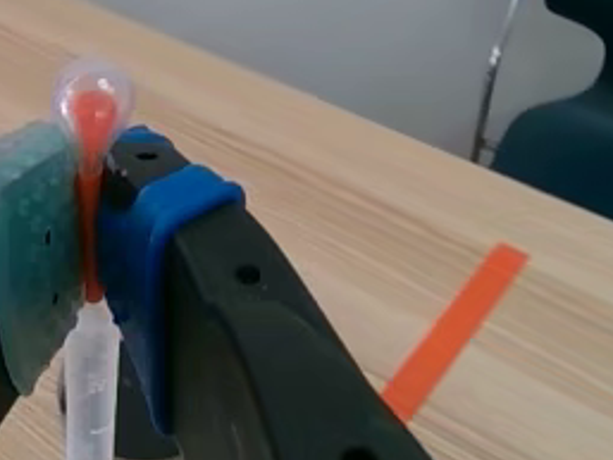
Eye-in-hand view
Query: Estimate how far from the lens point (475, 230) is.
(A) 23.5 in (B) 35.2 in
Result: A
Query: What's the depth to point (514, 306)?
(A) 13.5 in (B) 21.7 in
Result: B
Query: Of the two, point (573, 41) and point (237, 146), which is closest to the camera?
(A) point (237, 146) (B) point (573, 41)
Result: A
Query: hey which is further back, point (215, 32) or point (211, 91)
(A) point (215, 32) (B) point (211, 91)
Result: A
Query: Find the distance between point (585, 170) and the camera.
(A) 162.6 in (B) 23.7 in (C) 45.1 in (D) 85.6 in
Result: C
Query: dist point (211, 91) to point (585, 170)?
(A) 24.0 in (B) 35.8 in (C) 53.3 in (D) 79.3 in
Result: A
